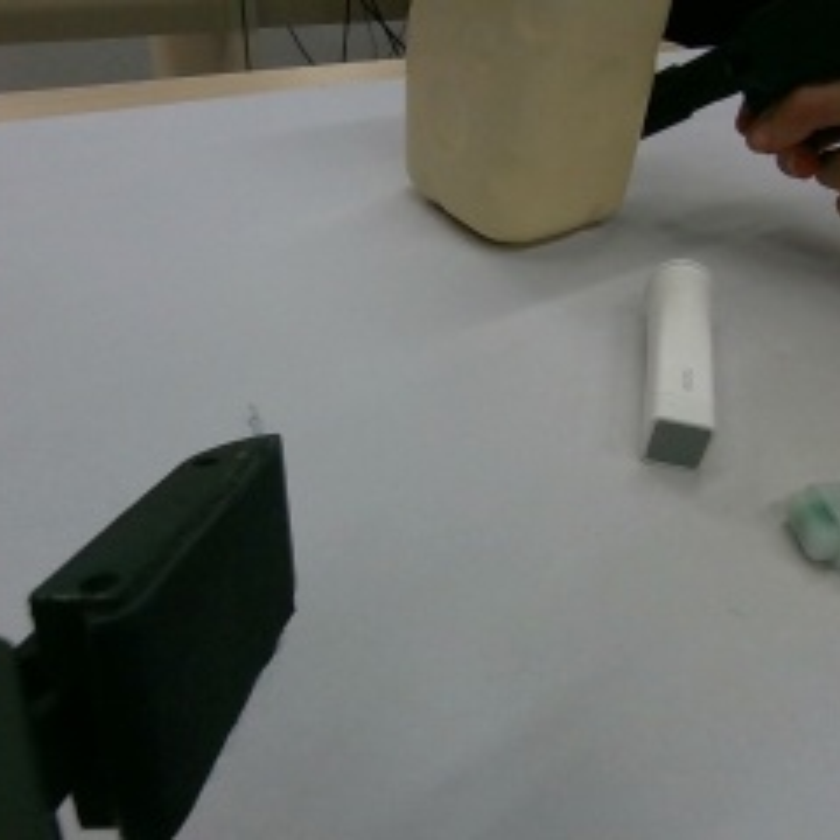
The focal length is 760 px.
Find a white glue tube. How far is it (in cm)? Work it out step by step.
Pixel: (680, 379)
Edges: (649, 362), (712, 365)
Size in pixels = √((712 - 649)² + (365 - 362)²) = 63 px
Actual size ≈ 2.0 cm
Distance from the camera = focal length · actual size / size in pixels = 760 · 2.0 / 63 = 24.1 cm
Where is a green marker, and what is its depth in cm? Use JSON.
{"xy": [831, 509], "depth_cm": 21.2}
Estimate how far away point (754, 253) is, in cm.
35.9
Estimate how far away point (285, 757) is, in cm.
15.4
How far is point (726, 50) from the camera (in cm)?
29.8
